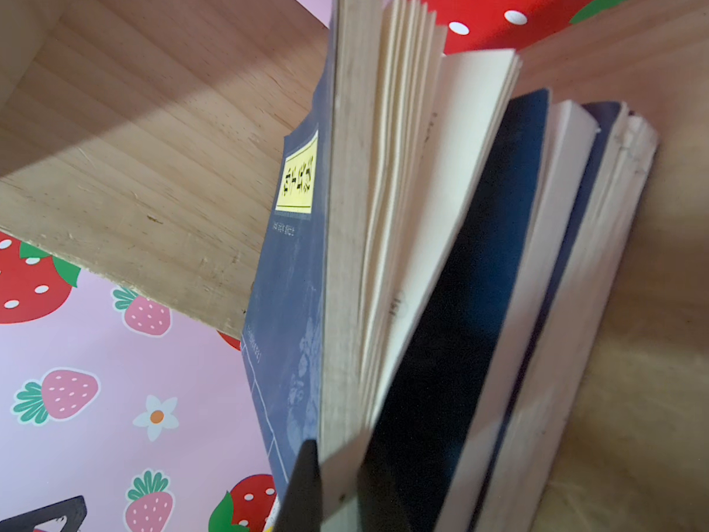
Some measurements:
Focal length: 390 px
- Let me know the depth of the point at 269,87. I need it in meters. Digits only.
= 0.247
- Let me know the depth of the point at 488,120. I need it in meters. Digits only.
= 0.082
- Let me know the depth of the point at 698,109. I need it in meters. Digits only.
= 0.115
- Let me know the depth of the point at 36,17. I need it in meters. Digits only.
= 0.176
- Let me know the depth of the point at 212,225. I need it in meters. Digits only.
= 0.241
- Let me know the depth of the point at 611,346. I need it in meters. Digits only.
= 0.109
